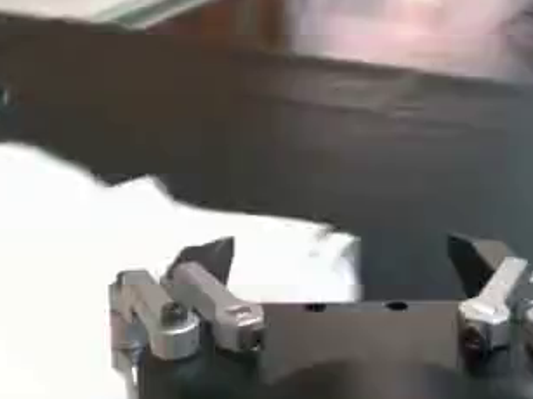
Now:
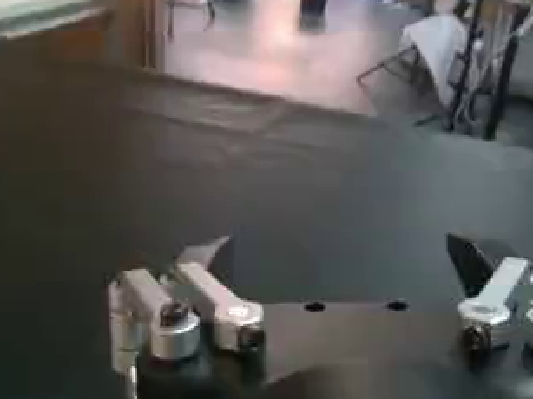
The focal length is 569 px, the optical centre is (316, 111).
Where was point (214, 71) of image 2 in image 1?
[347, 36]
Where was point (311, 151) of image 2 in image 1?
[441, 126]
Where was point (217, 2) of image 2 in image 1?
out of view
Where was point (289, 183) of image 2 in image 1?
[416, 163]
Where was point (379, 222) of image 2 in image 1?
[518, 207]
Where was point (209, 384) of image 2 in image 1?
on the gripper
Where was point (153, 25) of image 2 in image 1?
out of view
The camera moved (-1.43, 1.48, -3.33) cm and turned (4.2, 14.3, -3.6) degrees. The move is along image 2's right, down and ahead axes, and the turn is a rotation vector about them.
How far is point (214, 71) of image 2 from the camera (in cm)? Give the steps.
Same point in image 1: (347, 36)
Lens distortion: small
Corrected for the turn = (347, 36) rotated by (-4.2, -14.3, 3.6) degrees = (207, 75)
Disparity in x = 207 − 214 = -7 px, too small to triangulate
Estimated depth ≈ 346.1 cm
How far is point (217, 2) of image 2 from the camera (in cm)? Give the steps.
Same point in image 1: out of view, so can't triangulate
Estimated depth ≈ 528.5 cm
